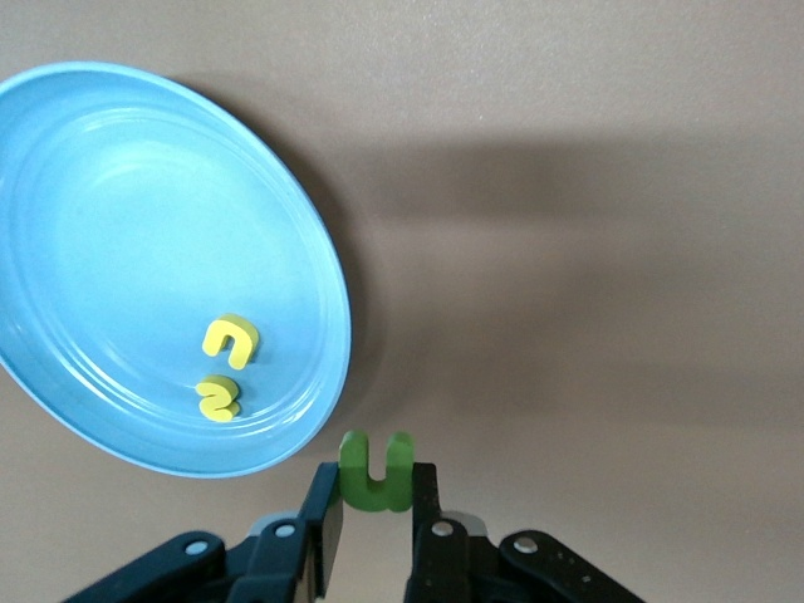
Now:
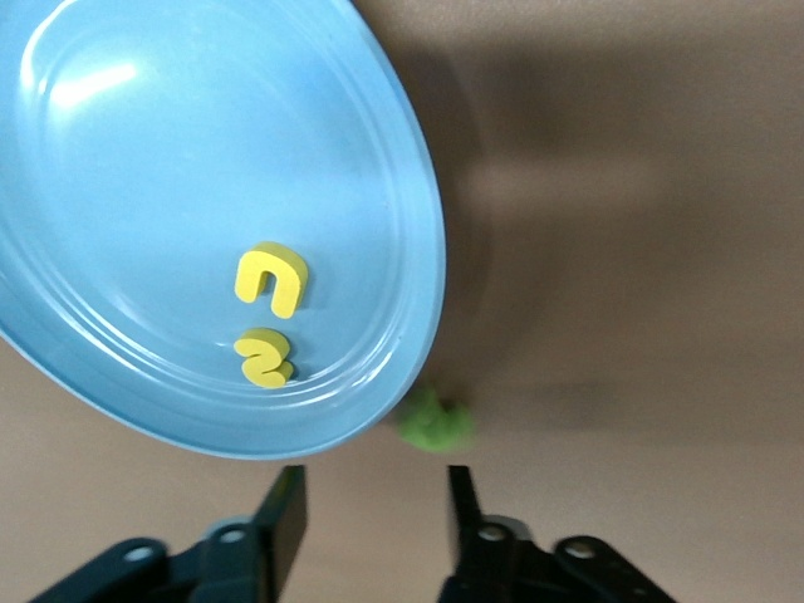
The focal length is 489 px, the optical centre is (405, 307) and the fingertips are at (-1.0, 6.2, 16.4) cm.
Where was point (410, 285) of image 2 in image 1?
[329, 353]
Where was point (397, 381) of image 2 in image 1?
[313, 422]
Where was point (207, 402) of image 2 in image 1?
[166, 431]
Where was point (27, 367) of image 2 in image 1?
[21, 395]
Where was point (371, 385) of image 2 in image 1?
[296, 423]
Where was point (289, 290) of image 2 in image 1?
[243, 349]
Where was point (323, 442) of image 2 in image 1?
[255, 466]
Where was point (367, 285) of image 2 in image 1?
[300, 350]
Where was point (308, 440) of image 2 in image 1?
[244, 463]
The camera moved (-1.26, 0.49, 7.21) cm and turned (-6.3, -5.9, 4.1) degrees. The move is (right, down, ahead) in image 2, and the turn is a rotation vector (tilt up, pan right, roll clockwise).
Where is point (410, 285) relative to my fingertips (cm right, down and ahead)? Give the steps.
Match in image 1: (329, 353)
Lens distortion: small
With the camera's turn undone = (329, 353) rotated by (6.3, 5.9, -4.1) degrees = (382, 302)
Disparity in x = 382 - 410 = -28 px
Pixels from centre = 382 - 405 = -23 px
Depth = (focal length * move right - pixels from centre * move ahead) / disparity = (489 * (-1.26) - (-23) * 7.21) / (-28) = (-616.14 - (-165.83)) / (-28) = -450.31 / (-28) = 16.1 cm
Right of the camera = (x - centre x) * depth / focal length = (410 - 405) * 16.1 / 489 = 0.2 cm
Down from the camera = (y - centre y) * depth / focal length = (285 - 307) * 16.1 / 489 = -0.7 cm
Offset = (right, down, depth) - fingertips = (0.2, -0.7, 16.1) - (-1.0, 6.2, 16.4) = (1.2, -6.9, -0.3) cm
Would the fingertips close on that exact spot? no
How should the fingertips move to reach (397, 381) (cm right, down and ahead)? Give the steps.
Match in image 1: (313, 422)
Lens distortion: small, but the parallax is too slight for a reliable depth
Estimated depth: about 16.4 cm
Right of the camera = (x - centre x) * depth / focal length = (397 - 405) * 16.4 / 489 = -0.3 cm
Down from the camera = (y - centre y) * depth / focal length = (381 - 307) * 16.4 / 489 = 2.5 cm
Offset = (right, down, depth) - fingertips = (-0.3, 2.5, 16.4) - (-1.0, 6.2, 16.4) = (0.7, -3.7, 0.0) cm
Would the fingertips close on that exact spot? no
